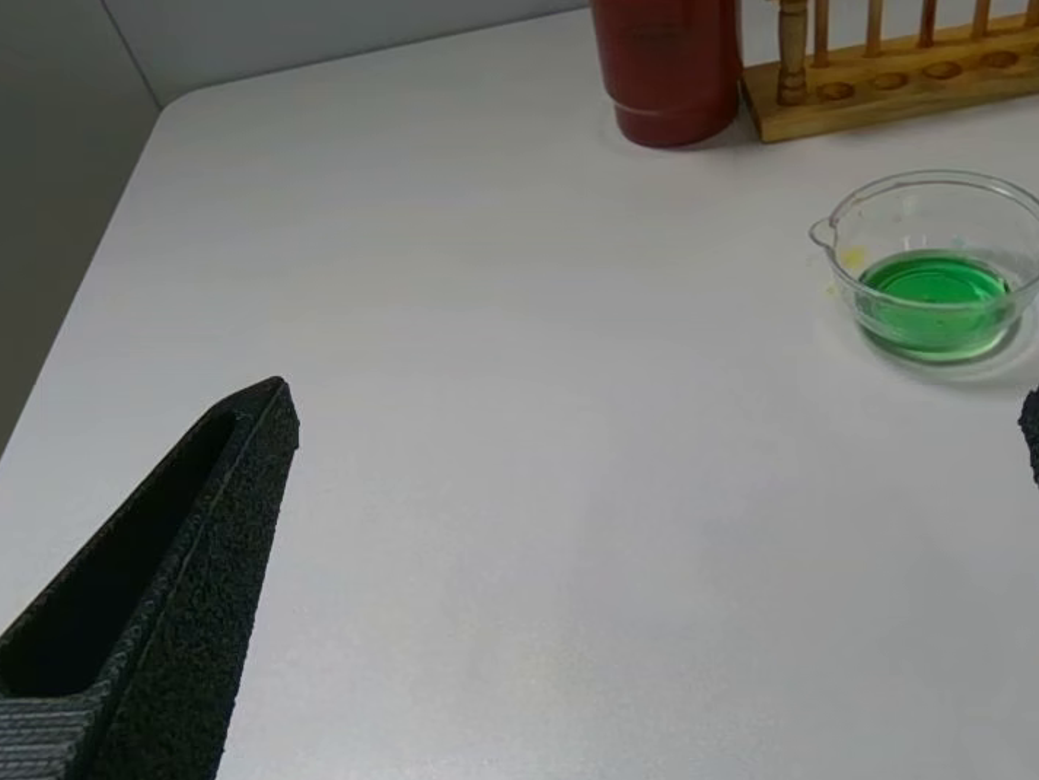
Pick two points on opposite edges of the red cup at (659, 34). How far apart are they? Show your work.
True size: about 7.4 cm
Edge pixels: (595, 34), (739, 34)
Size in the image = 739 - 595 = 144 px
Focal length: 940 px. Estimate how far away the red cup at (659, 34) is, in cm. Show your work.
Depth = focal length * true size / size in the image = 940 * 7.4 / 144 = 48.3 cm
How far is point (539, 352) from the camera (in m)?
0.421
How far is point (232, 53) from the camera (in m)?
0.679
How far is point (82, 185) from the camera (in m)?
0.753
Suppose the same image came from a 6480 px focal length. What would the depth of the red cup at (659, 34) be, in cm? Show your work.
Depth = focal length * true size / size in the image = 6480 * 7.4 / 144 = 333.0 cm
